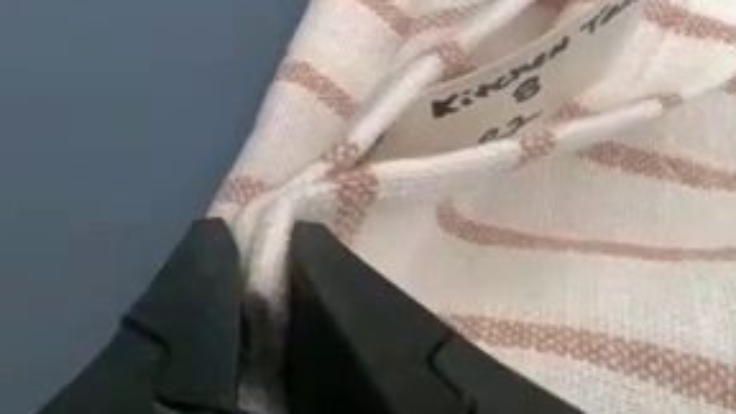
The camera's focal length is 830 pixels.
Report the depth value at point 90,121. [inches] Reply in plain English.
Relative to the camera, point 90,121 sits at a depth of 6.2 in.
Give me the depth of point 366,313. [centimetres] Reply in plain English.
Point 366,313 lies at roughly 8.1 cm from the camera.
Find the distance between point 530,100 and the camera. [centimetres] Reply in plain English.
Seen from the camera, point 530,100 lies at a depth of 15.6 cm.
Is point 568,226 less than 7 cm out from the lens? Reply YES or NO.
NO
